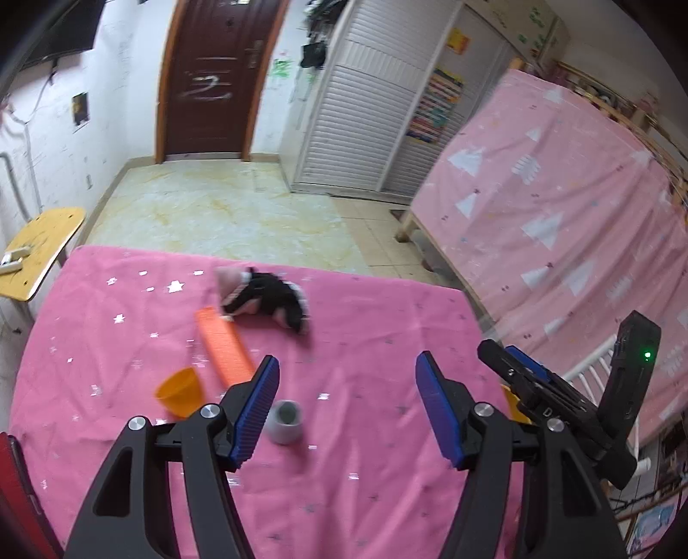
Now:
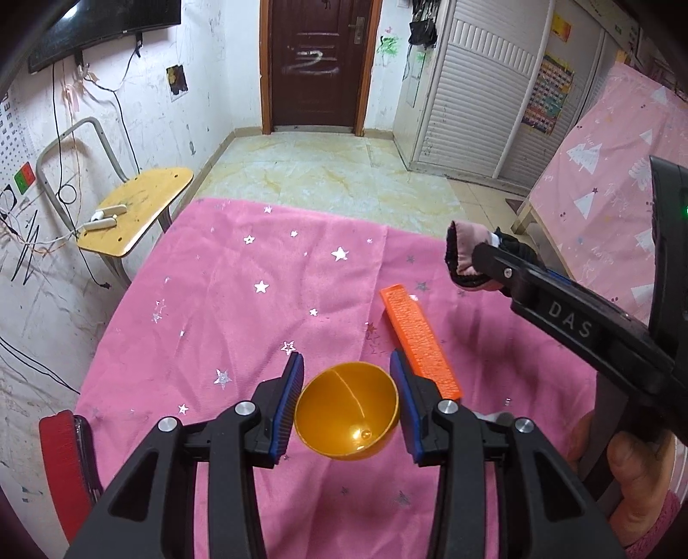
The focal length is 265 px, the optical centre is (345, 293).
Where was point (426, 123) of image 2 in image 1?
[308, 145]
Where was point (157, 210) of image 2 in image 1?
[55, 251]
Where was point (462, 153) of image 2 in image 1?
[344, 171]
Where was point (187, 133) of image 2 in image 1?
[85, 167]
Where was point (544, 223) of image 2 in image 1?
[427, 229]
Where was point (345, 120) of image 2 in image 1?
[233, 145]
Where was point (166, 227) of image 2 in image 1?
[62, 267]
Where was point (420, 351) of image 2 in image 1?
[224, 357]
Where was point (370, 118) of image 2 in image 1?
[257, 142]
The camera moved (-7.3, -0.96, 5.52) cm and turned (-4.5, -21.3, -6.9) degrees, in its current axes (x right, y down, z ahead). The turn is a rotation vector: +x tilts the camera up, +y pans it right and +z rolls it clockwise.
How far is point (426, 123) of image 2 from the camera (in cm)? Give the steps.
Same point in image 1: (308, 145)
Lens distortion: too large to triangulate
Depth by eye: about 142.9 cm
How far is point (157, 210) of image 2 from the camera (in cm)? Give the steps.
Same point in image 1: (55, 251)
Lens distortion: too large to triangulate
Depth by eye: about 54.5 cm
